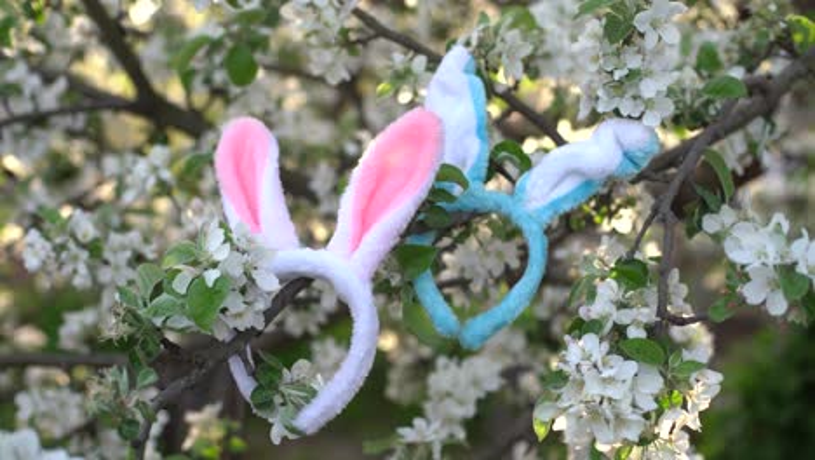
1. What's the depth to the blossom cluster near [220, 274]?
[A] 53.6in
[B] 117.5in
A
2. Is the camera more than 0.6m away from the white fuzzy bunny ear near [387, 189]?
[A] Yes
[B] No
A
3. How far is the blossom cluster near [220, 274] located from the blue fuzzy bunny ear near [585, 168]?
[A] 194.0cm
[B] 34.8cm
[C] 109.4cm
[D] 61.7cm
B
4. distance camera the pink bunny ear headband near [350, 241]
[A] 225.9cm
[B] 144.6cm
B
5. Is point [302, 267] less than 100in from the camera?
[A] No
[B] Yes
B
